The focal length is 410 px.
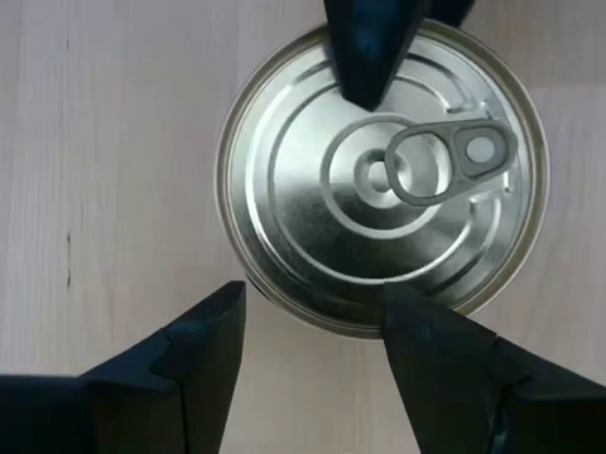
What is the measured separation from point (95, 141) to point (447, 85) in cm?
11.6

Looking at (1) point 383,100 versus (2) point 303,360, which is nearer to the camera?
(1) point 383,100

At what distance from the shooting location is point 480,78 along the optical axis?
98 mm

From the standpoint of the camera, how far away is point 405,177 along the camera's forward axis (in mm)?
98

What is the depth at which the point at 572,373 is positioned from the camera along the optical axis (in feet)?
0.214

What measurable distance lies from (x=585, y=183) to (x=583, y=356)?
5.4cm

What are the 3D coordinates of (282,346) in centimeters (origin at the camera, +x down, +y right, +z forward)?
(4.0, -0.7, 13.7)

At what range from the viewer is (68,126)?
0.141m

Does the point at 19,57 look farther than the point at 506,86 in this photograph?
Yes

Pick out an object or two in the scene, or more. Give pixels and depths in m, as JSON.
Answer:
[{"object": "pale gold pull-tab lid", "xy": [380, 165], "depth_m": 0.098}]

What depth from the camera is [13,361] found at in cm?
14.0

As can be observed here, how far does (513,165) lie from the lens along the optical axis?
99 mm

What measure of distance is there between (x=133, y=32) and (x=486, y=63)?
0.115 meters

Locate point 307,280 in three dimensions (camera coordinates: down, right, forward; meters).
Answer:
(0.013, 0.001, 0.100)

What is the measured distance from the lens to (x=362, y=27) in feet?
0.273

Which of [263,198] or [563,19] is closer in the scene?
[263,198]

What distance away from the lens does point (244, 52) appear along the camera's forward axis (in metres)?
0.138

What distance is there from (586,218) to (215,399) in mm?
126
